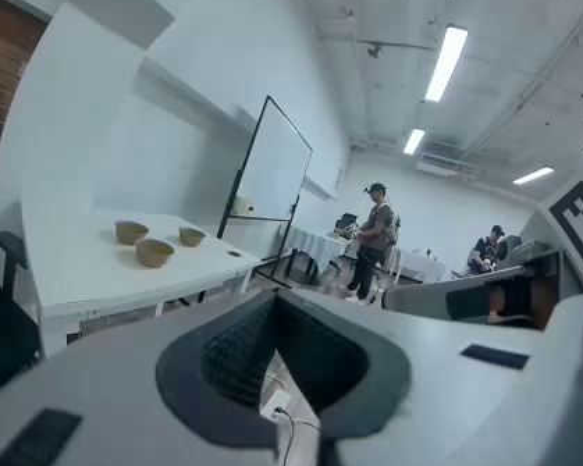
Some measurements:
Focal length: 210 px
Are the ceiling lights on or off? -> They're on.
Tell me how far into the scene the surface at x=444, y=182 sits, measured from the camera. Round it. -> 176 inches
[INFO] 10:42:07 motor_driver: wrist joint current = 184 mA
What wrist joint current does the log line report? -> 184 mA
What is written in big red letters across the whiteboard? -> There's no big red lettering on the whiteboard; it looks blank.
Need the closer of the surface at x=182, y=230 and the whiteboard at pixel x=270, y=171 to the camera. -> the surface at x=182, y=230
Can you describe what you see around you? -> I see a bright room with white walls and long ceiling lights, with a white table holding bowls on the left and a whiteboard behind it. Further back, a person in a cap stands near tables with white coverings, and someone else is over to the right. My dark gripper is in the foreground.
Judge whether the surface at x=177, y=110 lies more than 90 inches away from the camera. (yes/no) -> no
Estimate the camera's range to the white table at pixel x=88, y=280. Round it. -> 13 inches
